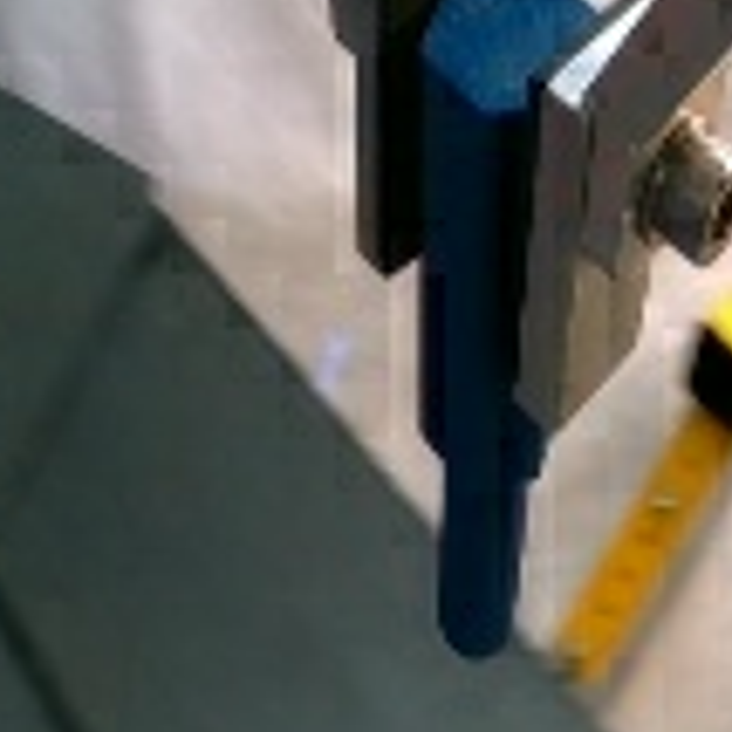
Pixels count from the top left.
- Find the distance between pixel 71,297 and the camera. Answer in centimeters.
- about 64 centimeters
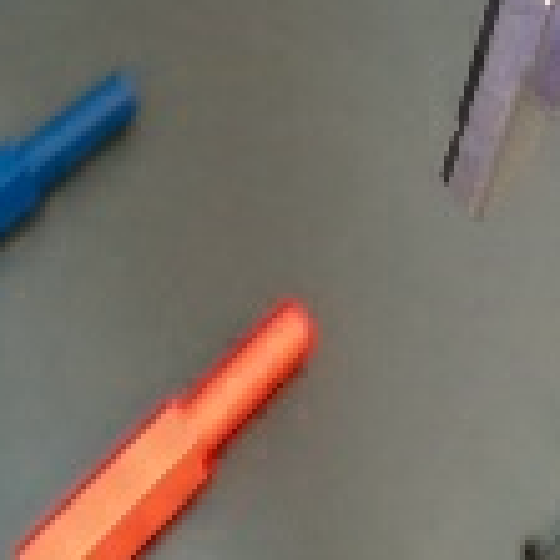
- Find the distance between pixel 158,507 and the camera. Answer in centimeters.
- about 24 centimeters
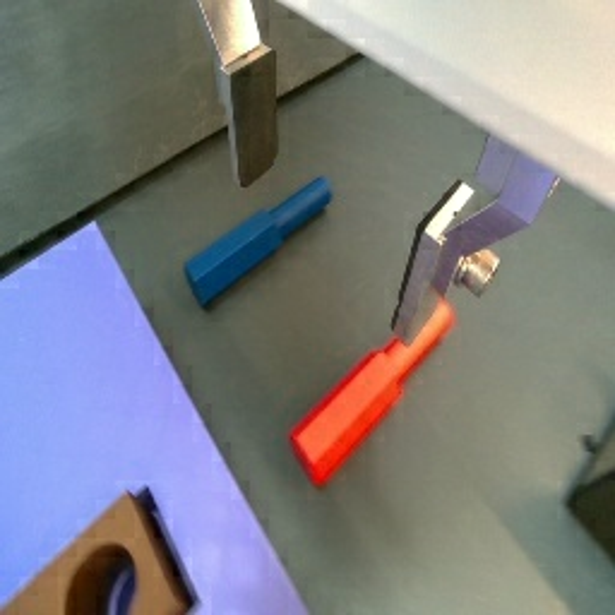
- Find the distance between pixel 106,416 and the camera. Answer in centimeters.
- about 13 centimeters
